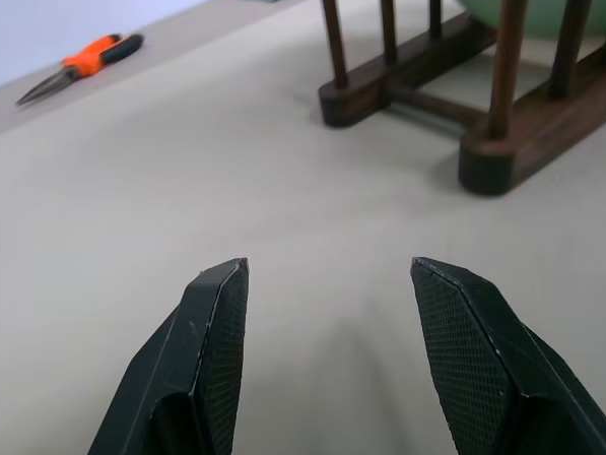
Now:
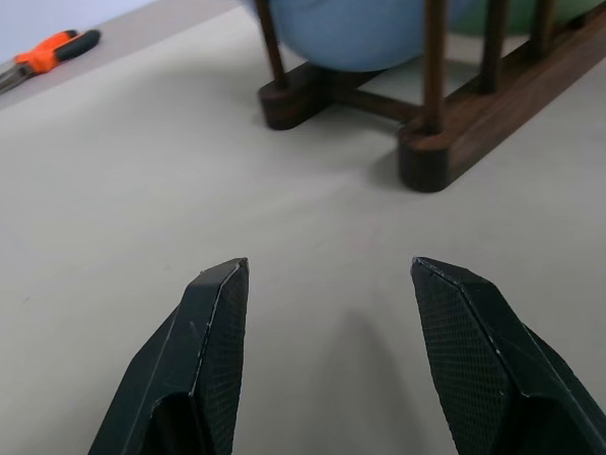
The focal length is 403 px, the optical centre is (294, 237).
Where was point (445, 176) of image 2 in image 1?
[507, 181]
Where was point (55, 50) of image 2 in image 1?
[100, 53]
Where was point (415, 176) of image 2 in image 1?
[476, 180]
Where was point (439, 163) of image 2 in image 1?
[502, 167]
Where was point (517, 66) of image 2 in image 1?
[586, 70]
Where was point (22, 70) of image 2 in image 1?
[69, 73]
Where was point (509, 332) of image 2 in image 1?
on the gripper
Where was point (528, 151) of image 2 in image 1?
[598, 158]
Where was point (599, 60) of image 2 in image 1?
out of view
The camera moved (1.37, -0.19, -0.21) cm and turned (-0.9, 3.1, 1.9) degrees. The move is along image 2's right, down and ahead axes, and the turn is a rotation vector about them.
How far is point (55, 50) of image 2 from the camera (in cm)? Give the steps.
Match in image 1: (100, 53)
Lens distortion: small
Corrected for the turn = (100, 53) rotated by (0.9, -3.1, -1.9) degrees = (64, 47)
Parallax in x = 64 - 55 = 9 px, too small to triangulate
Estimated depth ≈ 41.6 cm
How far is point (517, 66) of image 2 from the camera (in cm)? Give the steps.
Match in image 1: (586, 70)
Lens distortion: small
Corrected for the turn = (586, 70) rotated by (0.9, -3.1, -1.9) degrees = (550, 60)
Parallax in x = 550 - 517 = 33 px
Pixels from centre = 550 - 294 = 256 px
Depth = (focal length · move right - pixels from centre · move ahead) / parallax = (403 · 1.37 - 256 · (-0.21)) / 33 = (552.11 - (-53.76)) / 33 = 605.87 / 33 = 18.4 cm
